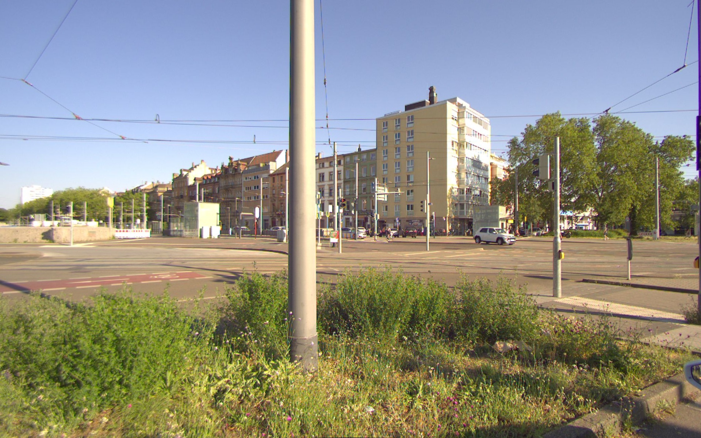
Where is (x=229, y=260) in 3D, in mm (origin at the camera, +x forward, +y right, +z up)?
(15265, -5265, -1562)

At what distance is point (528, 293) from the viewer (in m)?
8.10

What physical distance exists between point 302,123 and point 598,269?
12.9 metres

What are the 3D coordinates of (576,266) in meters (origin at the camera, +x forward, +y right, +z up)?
(13.28, 8.25, -1.60)

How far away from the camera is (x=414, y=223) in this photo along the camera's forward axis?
6702 cm

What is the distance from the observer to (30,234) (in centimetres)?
3183

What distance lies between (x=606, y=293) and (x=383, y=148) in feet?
215

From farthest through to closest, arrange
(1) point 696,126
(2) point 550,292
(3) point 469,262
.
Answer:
(3) point 469,262 > (2) point 550,292 > (1) point 696,126

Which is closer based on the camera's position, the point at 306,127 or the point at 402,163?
the point at 306,127

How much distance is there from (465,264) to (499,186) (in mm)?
52454

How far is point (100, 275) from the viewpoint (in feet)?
34.7

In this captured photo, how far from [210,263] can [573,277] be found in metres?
12.5

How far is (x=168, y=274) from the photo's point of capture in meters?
11.0

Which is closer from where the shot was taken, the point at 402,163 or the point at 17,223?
the point at 17,223

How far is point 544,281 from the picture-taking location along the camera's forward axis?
10024 millimetres

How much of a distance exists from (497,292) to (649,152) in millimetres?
64381

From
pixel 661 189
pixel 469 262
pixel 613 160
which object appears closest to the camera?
pixel 469 262

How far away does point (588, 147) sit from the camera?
5436cm

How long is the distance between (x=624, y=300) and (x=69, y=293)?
11730 millimetres

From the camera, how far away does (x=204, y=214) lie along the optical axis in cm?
4372

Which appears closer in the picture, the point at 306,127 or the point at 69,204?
the point at 306,127

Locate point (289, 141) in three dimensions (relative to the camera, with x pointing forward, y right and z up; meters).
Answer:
(3.53, -0.62, 0.76)

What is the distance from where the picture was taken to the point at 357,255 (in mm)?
17706
